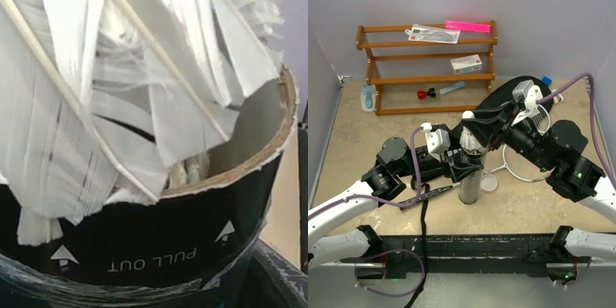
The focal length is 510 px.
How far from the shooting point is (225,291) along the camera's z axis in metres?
0.10

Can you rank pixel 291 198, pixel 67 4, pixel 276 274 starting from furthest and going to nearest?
pixel 291 198 → pixel 276 274 → pixel 67 4

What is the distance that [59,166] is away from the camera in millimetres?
69

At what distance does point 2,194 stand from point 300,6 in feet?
2.16

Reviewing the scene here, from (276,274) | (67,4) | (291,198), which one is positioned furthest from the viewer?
(291,198)

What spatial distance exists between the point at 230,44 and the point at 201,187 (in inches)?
0.83

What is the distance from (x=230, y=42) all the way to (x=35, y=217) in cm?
3.7

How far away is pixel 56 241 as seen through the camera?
0.08 m

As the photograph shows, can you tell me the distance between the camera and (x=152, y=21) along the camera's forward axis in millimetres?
65

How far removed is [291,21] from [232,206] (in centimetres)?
65.1

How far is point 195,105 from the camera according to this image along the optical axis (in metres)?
0.07

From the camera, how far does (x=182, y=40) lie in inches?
2.59

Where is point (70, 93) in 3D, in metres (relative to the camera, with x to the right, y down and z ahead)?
(-0.011, -0.008, 0.066)

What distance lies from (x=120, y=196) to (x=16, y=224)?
0.056 feet

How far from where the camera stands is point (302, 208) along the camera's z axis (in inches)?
23.71

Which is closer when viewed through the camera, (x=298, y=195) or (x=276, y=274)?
(x=276, y=274)

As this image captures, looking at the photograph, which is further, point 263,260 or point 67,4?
point 263,260

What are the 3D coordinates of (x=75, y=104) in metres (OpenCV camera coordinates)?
(-0.010, -0.006, 0.066)

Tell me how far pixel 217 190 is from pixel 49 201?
0.03 metres

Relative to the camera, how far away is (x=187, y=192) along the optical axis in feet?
0.24

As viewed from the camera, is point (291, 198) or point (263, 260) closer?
point (263, 260)

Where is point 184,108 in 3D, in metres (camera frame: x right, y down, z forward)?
(0.004, -0.006, 0.069)

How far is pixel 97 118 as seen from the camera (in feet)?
0.23
